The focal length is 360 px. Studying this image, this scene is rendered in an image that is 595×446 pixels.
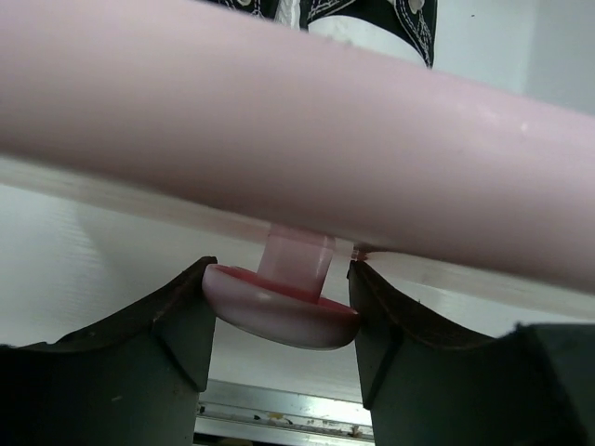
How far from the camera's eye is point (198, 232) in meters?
0.248

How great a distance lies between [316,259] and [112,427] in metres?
0.070

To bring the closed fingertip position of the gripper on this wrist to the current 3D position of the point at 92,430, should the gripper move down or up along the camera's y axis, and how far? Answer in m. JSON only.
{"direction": "down", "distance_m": 0.019}

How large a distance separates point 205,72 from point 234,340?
7.81 inches

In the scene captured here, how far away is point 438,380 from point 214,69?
2.63 inches

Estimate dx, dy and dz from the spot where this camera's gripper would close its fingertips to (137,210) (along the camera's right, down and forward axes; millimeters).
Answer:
(-103, -28, 94)

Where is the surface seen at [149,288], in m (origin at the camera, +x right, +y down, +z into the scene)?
(-0.098, 0.039, 0.234)

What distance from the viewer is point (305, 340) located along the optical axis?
4.30 inches

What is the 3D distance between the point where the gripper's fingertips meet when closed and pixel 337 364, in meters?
0.125

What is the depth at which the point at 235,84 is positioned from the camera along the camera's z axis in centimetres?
6.9

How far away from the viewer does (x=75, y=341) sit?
0.071 m

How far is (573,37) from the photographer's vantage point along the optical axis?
0.349 meters

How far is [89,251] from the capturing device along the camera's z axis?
0.233 meters

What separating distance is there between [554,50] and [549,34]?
0.017 m

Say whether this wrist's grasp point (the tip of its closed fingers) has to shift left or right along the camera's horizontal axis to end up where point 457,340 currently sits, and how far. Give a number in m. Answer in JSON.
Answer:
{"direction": "right", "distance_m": 0.036}

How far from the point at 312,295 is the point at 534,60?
1.147 ft

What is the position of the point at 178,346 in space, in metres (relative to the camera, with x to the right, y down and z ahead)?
(-0.032, 0.031, 0.096)

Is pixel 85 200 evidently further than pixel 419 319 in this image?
Yes

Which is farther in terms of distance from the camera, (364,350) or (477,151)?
(364,350)

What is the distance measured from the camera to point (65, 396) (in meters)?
0.054

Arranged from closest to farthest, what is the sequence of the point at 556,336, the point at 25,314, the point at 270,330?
the point at 556,336
the point at 270,330
the point at 25,314

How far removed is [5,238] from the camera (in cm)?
22.5

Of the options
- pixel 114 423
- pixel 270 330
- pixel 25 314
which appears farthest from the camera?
pixel 25 314

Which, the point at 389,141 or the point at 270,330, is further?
the point at 270,330

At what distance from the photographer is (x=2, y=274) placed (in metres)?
0.220

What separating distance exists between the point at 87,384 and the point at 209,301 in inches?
2.32

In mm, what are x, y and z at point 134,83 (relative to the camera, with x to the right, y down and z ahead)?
(-31, -27, 67)
